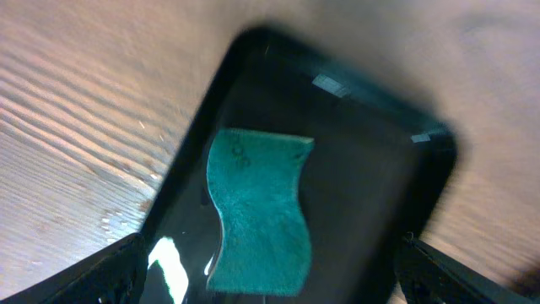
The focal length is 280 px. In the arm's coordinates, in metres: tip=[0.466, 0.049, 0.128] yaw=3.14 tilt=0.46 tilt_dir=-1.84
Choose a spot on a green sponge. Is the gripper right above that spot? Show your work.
Green sponge: pixel (256, 159)
Going straight down, the gripper lands at: (252, 197)
Offset right in the picture ≈ 0.002 m
Offset up in the picture ≈ 0.028 m
Picture right, in the arm's axes = (cos(yaw), sin(yaw)) = (cos(3.14), sin(3.14)) = (-1.000, 0.002)
Picture up, in the arm's axes = (-sin(yaw), cos(yaw)) = (-0.002, -1.000)
Move = offset right × picture right + offset up × picture up = 0.002 × (-1.000, 0.002) + 0.028 × (-0.002, -1.000) = (-0.002, -0.028) m
Target = tip + move = (0.466, 0.049) + (-0.002, -0.028) = (0.464, 0.021) m
Length of the move = √((-0.002)² + (-0.028)²) = 0.028 m
Lined up (within 0.02 m)? 0.028 ≥ 0.02, so no
